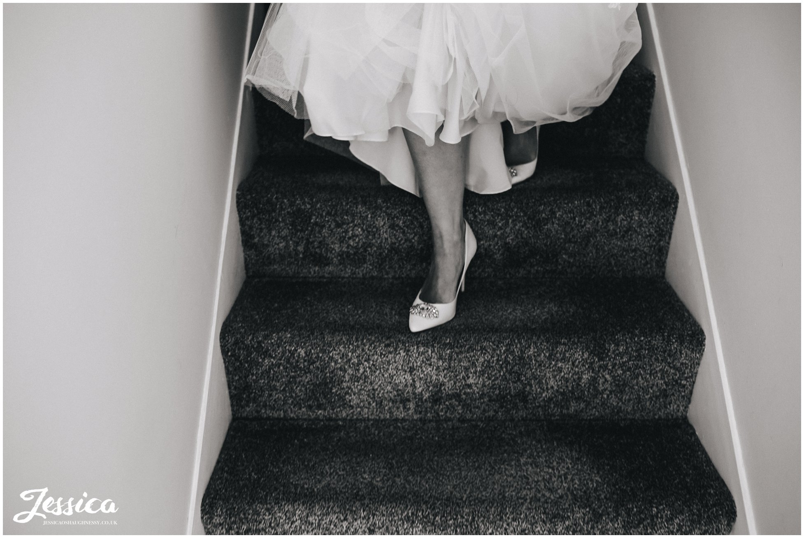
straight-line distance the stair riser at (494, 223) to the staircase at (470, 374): 0.29 metres
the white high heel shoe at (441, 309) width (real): 0.07 metres
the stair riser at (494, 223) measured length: 0.79 metres
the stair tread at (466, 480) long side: 0.82 metres
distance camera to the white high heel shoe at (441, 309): 1.39 metres
